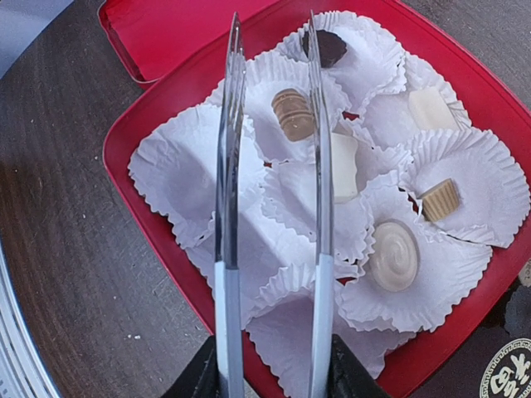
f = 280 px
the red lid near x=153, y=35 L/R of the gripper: left
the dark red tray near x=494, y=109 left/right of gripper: right
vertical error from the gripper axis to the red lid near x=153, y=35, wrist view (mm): 138 up
